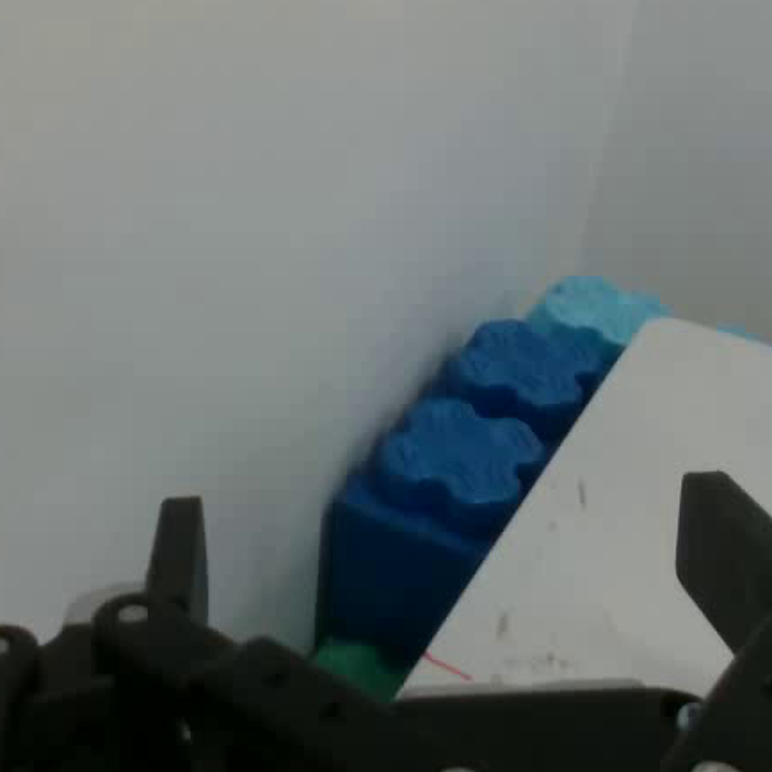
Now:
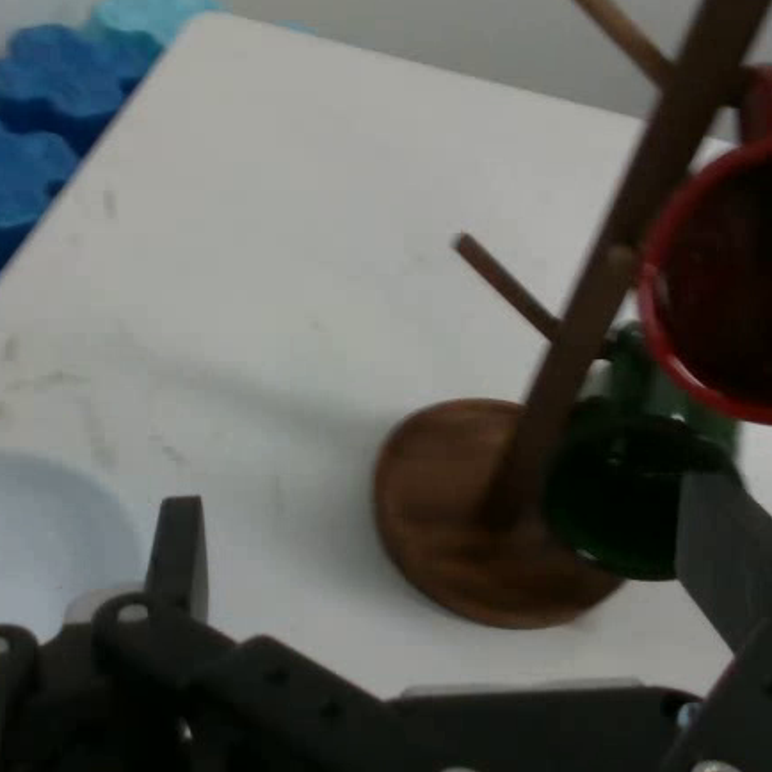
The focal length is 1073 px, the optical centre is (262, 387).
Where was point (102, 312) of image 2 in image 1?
[584, 599]
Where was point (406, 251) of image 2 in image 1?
out of view
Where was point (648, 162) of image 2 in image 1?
out of view
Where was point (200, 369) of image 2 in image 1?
[684, 670]
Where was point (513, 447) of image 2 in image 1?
out of view
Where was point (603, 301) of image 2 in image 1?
out of view
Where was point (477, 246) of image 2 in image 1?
out of view
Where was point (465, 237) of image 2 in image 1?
out of view
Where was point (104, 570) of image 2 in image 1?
out of view
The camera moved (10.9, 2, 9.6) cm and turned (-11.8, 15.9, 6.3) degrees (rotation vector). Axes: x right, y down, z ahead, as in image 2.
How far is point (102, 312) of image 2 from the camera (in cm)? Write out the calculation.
Match in image 1: (584, 599)
Lens distortion: small
With the camera's turn undone = (584, 599) rotated by (11.8, -15.9, -6.3) degrees = (282, 352)
Disparity in x = 282 − 102 = 180 px
Pixels from centre = 282 − 262 = 20 px
Depth = (focal length × move right − pixels from centre × move ahead) ÷ disparity = (1073 × 10.9 − 20 × 9.6) ÷ 180 = (11695.7 − 192) ÷ 180 = 11503.7 ÷ 180 = 63.9 cm
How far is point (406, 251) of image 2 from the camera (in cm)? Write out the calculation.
Match in image 1: out of view, so can't triangulate
Estimated depth ≈ 72.5 cm
